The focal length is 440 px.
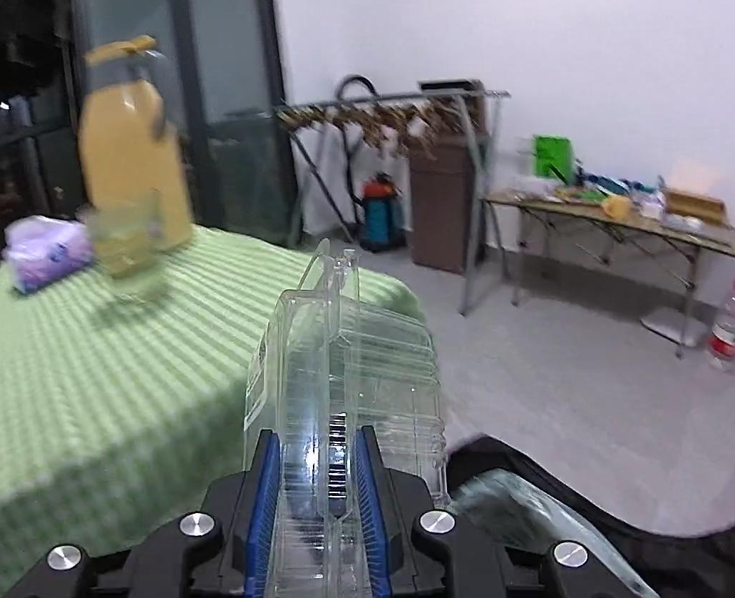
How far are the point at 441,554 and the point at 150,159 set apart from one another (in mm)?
573

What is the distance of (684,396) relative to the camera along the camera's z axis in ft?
4.057

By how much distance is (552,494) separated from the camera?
43.4cm

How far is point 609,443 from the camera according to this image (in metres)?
1.117

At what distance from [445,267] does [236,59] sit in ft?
5.782

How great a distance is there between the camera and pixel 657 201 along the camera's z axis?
152.9 cm

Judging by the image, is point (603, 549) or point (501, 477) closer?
point (603, 549)

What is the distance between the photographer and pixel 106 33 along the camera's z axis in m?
1.702

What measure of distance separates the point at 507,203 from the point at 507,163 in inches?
20.77

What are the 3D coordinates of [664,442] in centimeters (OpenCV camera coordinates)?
(92.8, 41.0, 107.4)

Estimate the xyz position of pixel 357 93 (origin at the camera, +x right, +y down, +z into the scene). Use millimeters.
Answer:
(-37, -1368, 2702)

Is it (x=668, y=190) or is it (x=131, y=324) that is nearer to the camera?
(x=131, y=324)

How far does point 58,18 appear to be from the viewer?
1.981m

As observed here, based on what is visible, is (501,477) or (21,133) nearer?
(501,477)

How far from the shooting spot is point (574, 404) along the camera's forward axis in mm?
1295

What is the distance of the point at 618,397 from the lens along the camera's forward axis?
1.291 meters

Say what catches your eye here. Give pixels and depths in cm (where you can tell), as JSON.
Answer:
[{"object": "clear plastic clamshell container", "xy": [357, 370]}, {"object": "folding table", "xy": [614, 234]}, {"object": "open trash bag", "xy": [521, 512], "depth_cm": 33.1}]

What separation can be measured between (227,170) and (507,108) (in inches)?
65.02
